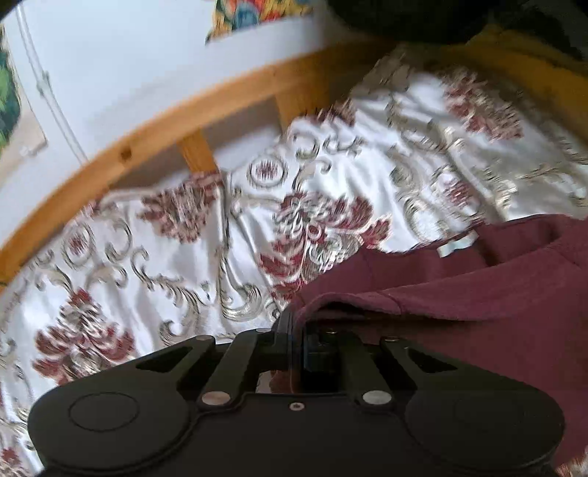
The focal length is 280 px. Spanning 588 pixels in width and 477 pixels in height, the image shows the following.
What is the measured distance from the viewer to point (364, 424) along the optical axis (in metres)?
0.05

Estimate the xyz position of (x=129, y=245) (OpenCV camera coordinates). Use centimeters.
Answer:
(-25.3, -1.2, 35.8)

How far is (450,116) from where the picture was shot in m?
0.32

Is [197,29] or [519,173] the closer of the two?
[519,173]

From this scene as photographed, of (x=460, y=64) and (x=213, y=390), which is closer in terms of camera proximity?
(x=213, y=390)

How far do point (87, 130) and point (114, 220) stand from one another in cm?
18.9

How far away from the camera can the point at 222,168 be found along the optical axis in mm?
471

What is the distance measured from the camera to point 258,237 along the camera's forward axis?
13.04 inches

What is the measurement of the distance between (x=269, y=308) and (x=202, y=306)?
8.5 centimetres

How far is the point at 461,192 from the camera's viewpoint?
304 mm

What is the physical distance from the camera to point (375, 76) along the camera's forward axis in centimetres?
39.4

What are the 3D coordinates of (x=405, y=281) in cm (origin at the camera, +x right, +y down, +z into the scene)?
(11.3, 2.9, 27.2)

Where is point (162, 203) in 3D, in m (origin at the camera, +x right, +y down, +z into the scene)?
(-0.221, -0.082, 0.408)

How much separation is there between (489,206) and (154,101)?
546 mm

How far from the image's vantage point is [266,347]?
0.10m

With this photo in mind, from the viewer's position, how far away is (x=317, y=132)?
416 millimetres

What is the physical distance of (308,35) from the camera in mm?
426

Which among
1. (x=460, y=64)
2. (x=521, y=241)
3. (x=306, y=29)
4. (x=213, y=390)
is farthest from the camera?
(x=306, y=29)

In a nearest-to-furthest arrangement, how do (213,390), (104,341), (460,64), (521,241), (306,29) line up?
1. (213,390)
2. (521,241)
3. (104,341)
4. (460,64)
5. (306,29)

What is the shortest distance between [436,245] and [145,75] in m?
0.52

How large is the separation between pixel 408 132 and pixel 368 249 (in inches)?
7.66

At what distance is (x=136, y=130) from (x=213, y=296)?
0.30m

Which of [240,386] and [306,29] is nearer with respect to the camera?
[240,386]
